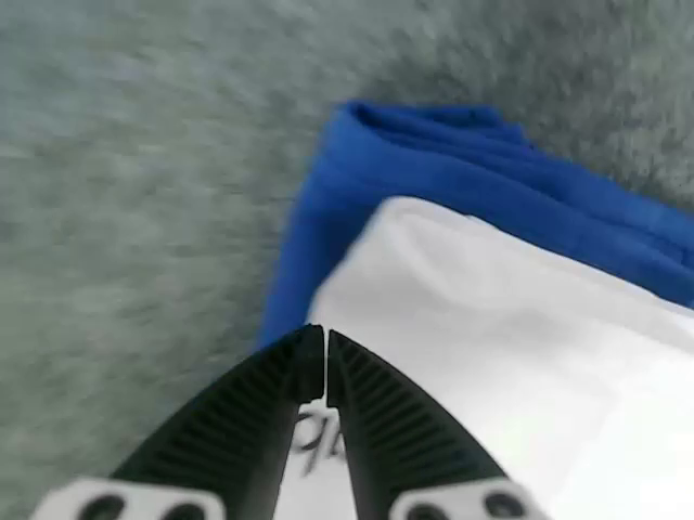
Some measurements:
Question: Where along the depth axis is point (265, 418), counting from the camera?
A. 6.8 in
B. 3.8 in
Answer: B. 3.8 in

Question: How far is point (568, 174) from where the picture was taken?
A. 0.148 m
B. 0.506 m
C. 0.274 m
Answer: A. 0.148 m

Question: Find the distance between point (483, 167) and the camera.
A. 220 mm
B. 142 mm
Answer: B. 142 mm

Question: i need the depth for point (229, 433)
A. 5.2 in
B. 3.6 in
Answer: B. 3.6 in

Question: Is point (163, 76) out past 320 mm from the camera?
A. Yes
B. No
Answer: B. No

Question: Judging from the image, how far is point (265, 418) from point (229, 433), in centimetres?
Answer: 0.8 cm

